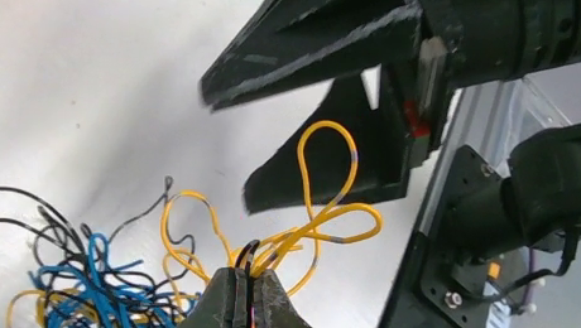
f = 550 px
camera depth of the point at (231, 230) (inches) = 15.0
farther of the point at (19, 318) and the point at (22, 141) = point at (22, 141)
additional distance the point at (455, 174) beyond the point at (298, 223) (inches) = 5.4
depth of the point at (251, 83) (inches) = 8.1
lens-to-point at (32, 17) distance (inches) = 14.3
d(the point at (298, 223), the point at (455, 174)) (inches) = 8.3
